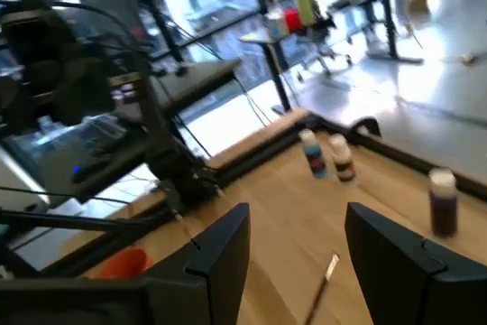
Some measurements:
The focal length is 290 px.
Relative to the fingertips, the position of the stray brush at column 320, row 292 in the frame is lower.
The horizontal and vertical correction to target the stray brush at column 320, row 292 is 5.3cm right and 25.6cm down.
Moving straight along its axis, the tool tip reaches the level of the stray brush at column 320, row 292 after 22.0cm.
